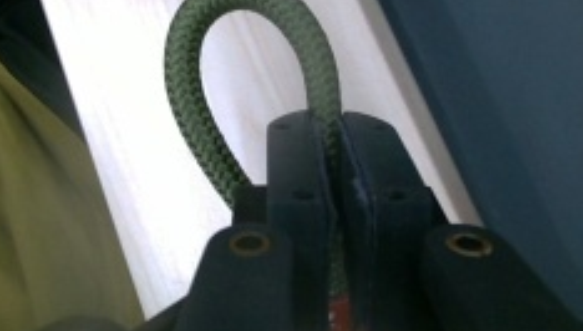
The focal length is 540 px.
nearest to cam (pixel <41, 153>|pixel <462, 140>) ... Pixel <462, 140>
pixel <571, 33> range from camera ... 6.6 inches
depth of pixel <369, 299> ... 3.2 inches
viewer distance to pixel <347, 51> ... 7.6 inches
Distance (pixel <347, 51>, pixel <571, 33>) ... 2.8 inches
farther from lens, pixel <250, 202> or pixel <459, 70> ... Pixel <459, 70>
